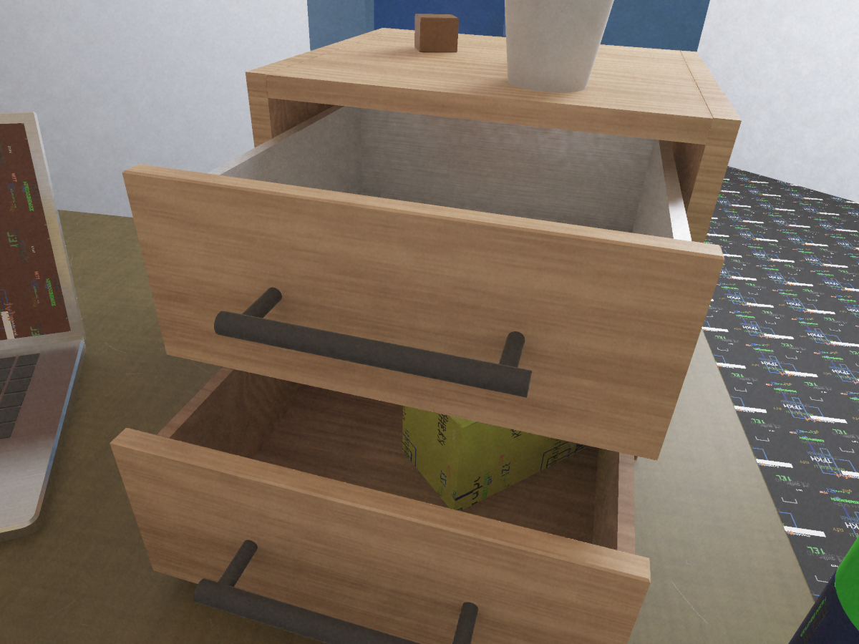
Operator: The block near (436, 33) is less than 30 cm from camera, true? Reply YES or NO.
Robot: NO
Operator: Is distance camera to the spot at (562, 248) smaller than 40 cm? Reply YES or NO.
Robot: YES
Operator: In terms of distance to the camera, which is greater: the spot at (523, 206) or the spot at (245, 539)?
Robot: spot at (523, 206)
